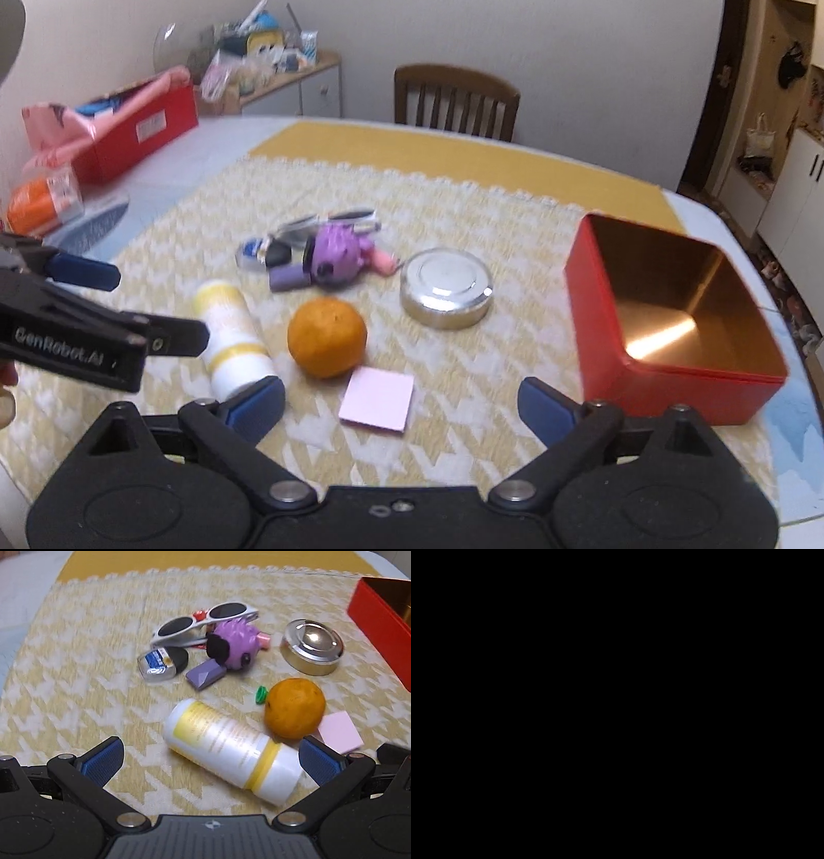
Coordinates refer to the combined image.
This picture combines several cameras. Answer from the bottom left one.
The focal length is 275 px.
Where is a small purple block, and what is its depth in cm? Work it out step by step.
Location: (206, 675)
Opposite edges: (190, 684), (220, 665)
Size in the image = √((220 - 190)² + (684 - 665)²) = 36 px
Physical size ≈ 3.5 cm
Depth = focal length · physical size / size in the image = 275 · 3.5 / 36 = 26.7 cm
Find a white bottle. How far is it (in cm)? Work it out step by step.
Location: (234, 746)
Opposite edges: (218, 778), (245, 725)
Size in the image = √((245 - 218)² + (778 - 725)²) = 59 px
Physical size ≈ 4.3 cm
Depth = focal length · physical size / size in the image = 275 · 4.3 / 59 = 20.0 cm
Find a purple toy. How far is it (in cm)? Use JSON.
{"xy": [234, 645], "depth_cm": 26.1}
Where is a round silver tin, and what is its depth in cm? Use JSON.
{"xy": [312, 651], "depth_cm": 28.2}
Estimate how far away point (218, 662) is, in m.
0.271
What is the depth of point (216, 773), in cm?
19.1
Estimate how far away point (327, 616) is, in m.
0.370
